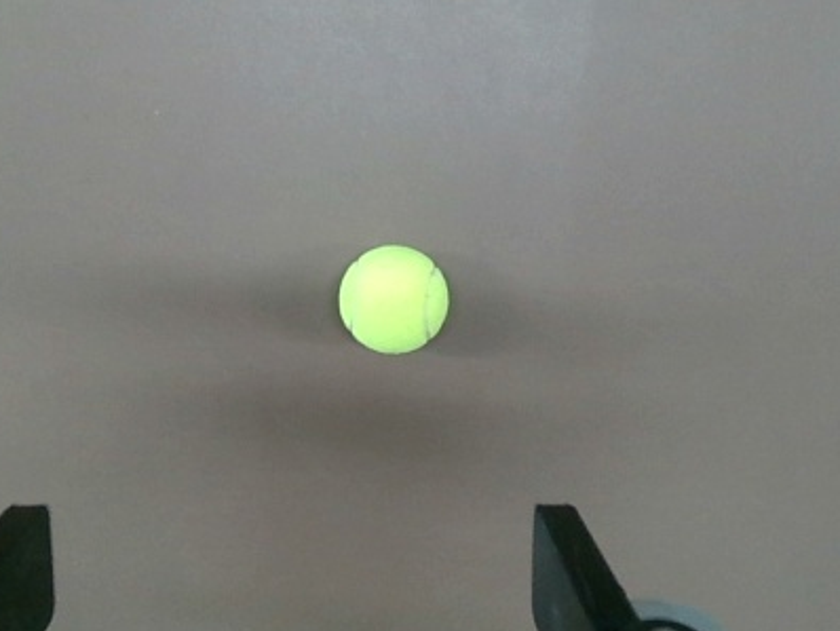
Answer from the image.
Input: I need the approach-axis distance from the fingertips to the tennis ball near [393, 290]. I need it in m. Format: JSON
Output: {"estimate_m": 0.316}
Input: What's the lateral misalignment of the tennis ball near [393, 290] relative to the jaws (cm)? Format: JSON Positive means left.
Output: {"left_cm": -3.7}
